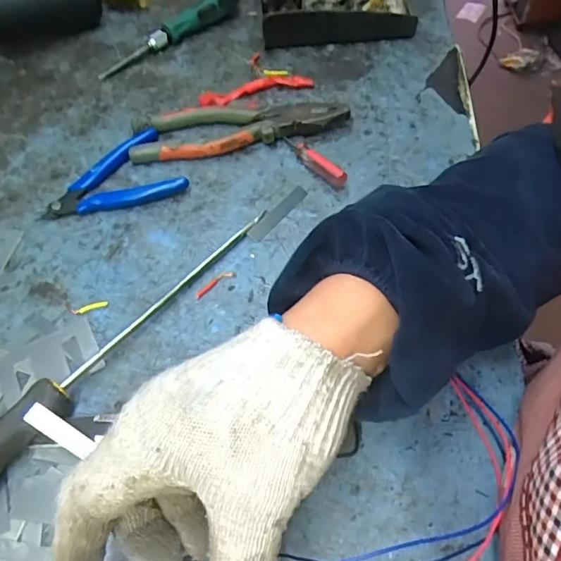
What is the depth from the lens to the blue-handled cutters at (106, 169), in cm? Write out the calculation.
Opposite edges: (42, 217), (188, 182)
Real size across the view ≈ 12.9 cm
Size in pixels = √((188 - 42)² + (217 - 182)²) = 150 px
Focal length ≈ 490 px
Depth = focal length · real size / size in pixels = 490 · 12.9 / 150 = 42.1 cm
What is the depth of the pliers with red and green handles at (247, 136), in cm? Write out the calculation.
Opposite edges: (131, 148), (336, 125)
Real size across the view ≈ 18.5 cm
Size in pixels = √((336 - 131)² + (148 - 125)²) = 206 px
Depth = focal length · real size / size in pixels = 490 · 18.5 / 206 = 44.0 cm
